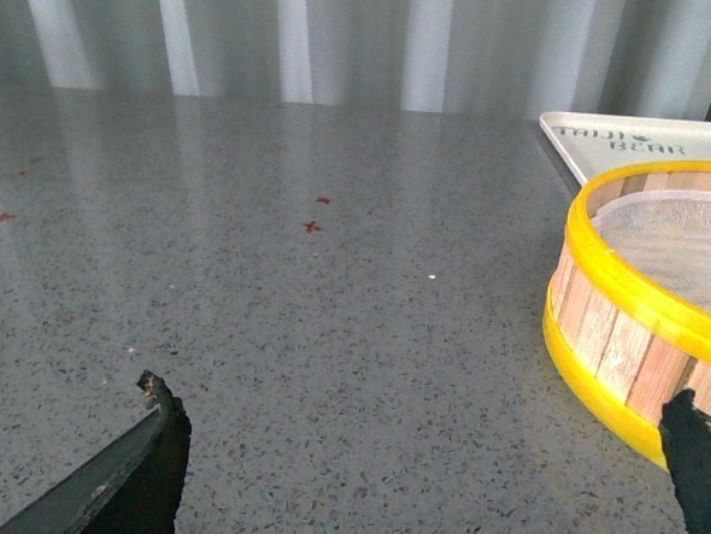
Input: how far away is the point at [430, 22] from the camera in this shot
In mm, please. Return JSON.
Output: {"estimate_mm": 662}
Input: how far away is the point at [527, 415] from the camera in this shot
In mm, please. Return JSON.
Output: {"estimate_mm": 249}
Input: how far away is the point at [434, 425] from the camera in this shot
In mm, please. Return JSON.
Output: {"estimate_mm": 242}
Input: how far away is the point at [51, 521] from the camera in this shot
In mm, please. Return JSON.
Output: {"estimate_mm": 67}
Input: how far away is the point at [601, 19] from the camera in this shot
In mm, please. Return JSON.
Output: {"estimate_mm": 641}
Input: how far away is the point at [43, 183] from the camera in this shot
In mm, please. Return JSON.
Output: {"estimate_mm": 464}
